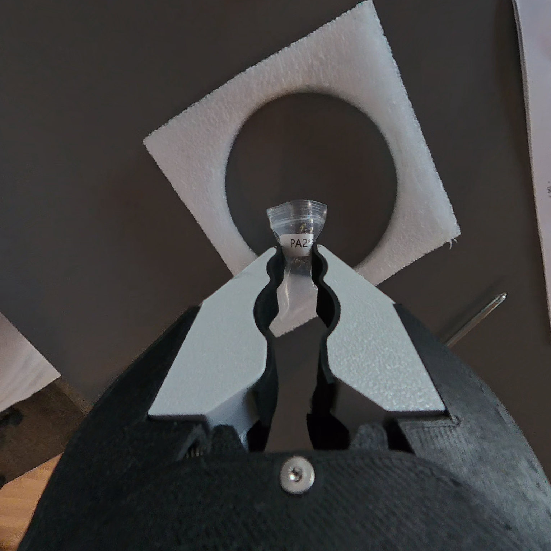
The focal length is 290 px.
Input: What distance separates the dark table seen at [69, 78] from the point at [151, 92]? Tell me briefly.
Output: Just about 1.4 inches.
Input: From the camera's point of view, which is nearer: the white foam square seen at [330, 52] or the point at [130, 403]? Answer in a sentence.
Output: That's the point at [130, 403].
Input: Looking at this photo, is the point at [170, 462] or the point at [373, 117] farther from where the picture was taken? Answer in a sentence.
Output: The point at [373, 117] is the farther one.
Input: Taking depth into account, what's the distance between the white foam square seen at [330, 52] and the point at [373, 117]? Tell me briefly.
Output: ~1.4 inches
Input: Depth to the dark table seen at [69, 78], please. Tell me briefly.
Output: 5.5 inches from the camera.
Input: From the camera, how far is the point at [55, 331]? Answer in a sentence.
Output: It's roughly 6.8 inches from the lens.
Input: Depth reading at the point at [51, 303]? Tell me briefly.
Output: Roughly 6.7 inches from the viewpoint.
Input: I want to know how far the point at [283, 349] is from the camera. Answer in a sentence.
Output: That's 7.0 inches.
